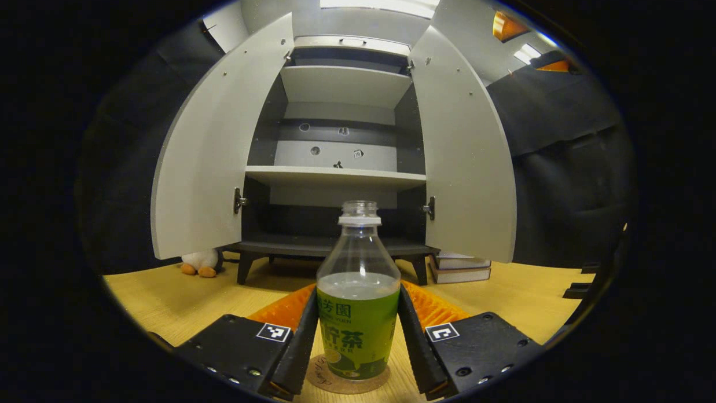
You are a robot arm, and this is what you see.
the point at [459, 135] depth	31.5 cm
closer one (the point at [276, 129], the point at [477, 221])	the point at [477, 221]
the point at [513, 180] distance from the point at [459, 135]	16.4 cm
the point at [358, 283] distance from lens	10.5 cm
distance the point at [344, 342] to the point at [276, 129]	73.5 cm
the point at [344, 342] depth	9.5 cm
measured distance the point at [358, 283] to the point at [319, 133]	69.7 cm
